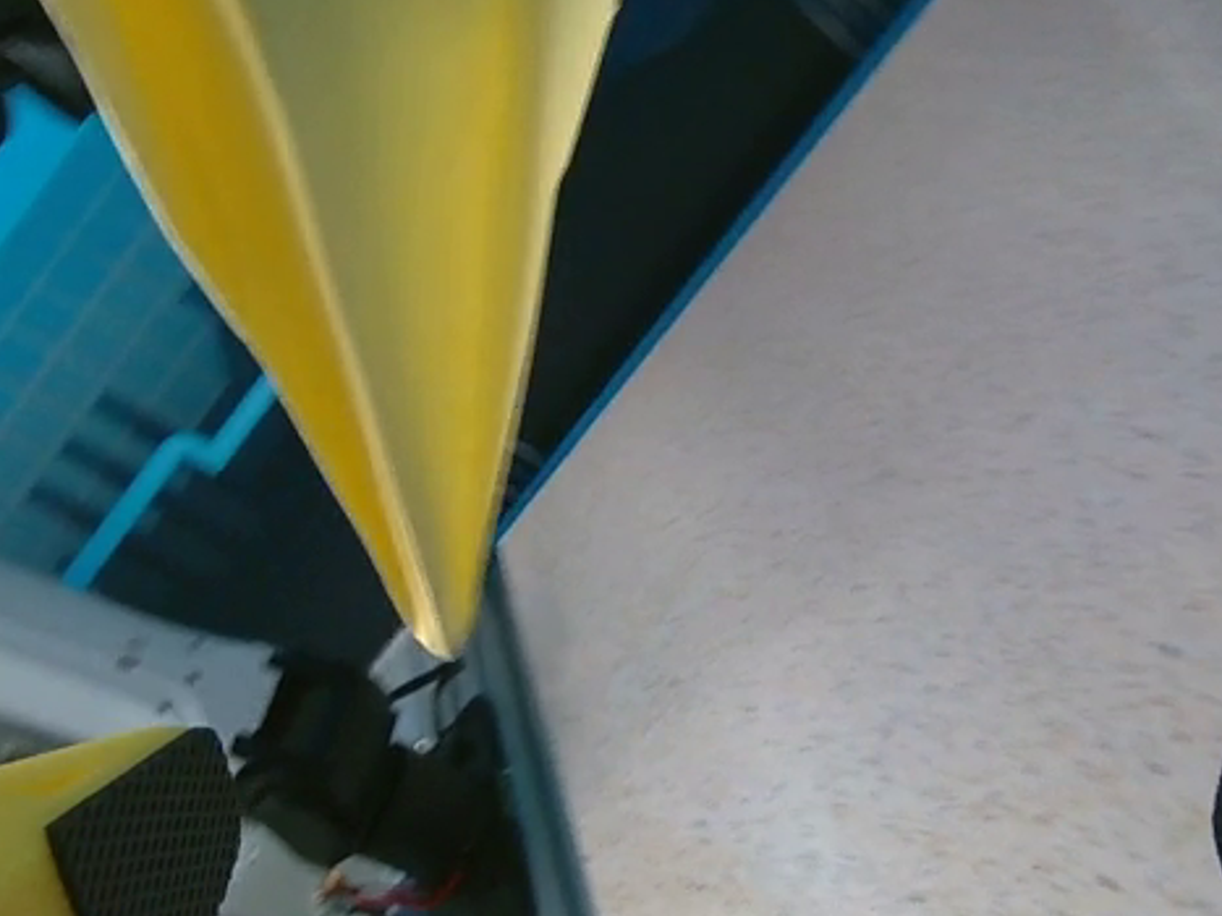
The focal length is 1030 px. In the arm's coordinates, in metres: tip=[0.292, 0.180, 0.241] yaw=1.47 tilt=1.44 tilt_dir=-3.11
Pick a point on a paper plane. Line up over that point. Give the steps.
Paper plane: at (354, 153)
Spot straight below the gripper: below the image
Offset right in the image ≈ -0.005 m
Offset up in the image ≈ 0.059 m
Image right, in the arm's axes = (cos(yaw), sin(yaw)) = (cos(1.47), sin(1.47)) = (0.101, 0.995)
Image up, in the arm's axes = (-sin(yaw), cos(yaw)) = (-0.995, 0.101)
Move = offset right * image right + offset up * image up = -0.005 * (0.101, 0.995) + 0.059 * (-0.995, 0.101) = (-0.059, 0.001) m
Target = tip + move = (0.292, 0.180) + (-0.059, 0.001) = (0.233, 0.181) m
Length of the move = sqrt((-0.059)^2 + 0.001^2) = 0.059 m
Lined up before the move (within 0.02 m)? 0.059 >= 0.02, so no
